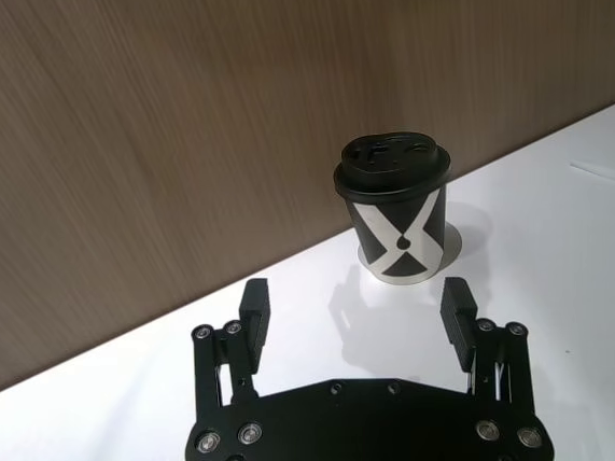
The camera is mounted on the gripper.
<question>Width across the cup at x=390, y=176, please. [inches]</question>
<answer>Around 2.8 inches across.</answer>
